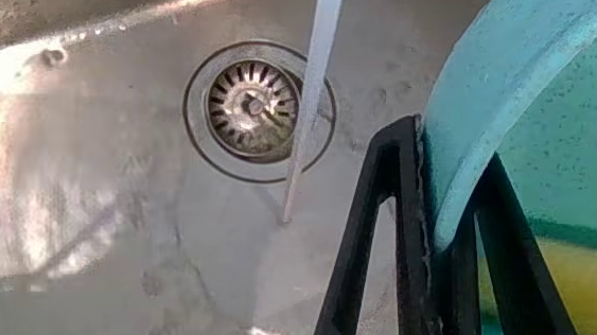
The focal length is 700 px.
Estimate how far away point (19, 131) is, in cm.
47.7
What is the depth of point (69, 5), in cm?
46.8
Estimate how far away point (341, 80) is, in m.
0.557
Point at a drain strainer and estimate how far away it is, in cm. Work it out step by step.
Position in the image: (242, 97)
Edges: (231, 175), (250, 42)
Span in the image = √((250 - 231)² + (175 - 42)²) = 134 px
Real span ≈ 10.6 cm
Depth = focal length × real span / span in the image = 700 × 10.6 / 134 = 55.4 cm
